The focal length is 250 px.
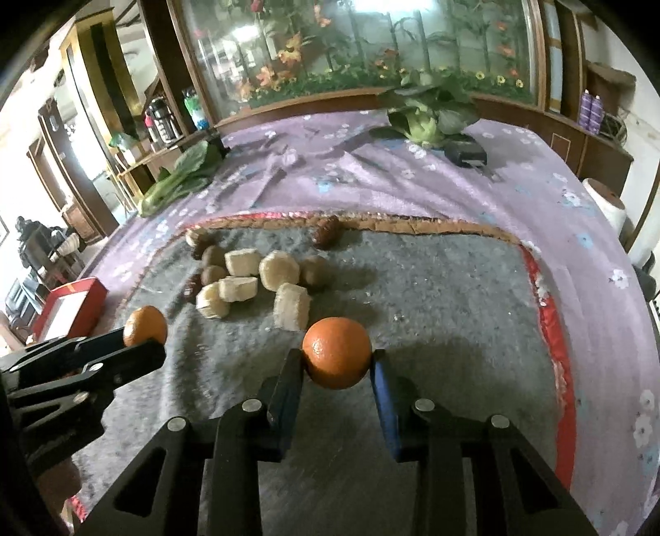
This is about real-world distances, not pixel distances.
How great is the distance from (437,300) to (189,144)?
5.444ft

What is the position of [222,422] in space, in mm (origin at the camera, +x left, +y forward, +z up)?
(34, 66, -40)

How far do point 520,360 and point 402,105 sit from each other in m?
0.37

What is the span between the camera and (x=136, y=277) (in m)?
0.26

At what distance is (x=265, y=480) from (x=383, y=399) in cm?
8.7

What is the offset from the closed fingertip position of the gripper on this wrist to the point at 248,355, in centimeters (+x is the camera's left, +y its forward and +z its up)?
(5.8, 3.1, -0.5)

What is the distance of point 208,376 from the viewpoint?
154 mm

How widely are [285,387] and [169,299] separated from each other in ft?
0.61

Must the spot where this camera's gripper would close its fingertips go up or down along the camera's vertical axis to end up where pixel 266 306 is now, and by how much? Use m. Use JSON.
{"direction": "up", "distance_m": 0.027}

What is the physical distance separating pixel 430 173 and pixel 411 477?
0.30m

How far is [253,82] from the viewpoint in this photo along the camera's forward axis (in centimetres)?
96.8

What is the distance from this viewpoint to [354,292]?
176 millimetres

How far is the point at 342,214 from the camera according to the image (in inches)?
8.83

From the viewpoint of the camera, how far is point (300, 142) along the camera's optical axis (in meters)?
0.43

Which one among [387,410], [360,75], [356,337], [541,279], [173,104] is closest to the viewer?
[387,410]

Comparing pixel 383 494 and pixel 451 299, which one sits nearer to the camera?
pixel 383 494

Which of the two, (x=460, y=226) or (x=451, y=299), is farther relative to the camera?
(x=460, y=226)

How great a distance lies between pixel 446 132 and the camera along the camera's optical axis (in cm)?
26.9

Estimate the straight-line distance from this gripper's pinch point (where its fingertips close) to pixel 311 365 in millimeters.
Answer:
23

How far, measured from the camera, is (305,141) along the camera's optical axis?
0.43 metres

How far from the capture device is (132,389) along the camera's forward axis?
0.494 ft

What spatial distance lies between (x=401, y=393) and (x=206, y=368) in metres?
0.14

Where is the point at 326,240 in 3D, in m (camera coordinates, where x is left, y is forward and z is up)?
(0.006, 0.202, 0.042)

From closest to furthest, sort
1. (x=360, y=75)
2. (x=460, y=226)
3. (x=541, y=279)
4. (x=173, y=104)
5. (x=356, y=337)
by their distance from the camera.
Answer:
(x=356, y=337) < (x=541, y=279) < (x=460, y=226) < (x=360, y=75) < (x=173, y=104)

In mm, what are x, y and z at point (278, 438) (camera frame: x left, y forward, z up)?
(16, 66, -44)

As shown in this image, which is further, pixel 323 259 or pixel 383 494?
pixel 323 259

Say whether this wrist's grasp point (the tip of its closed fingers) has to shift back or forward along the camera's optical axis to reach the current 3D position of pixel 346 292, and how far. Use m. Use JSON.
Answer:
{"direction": "forward", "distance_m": 0.048}
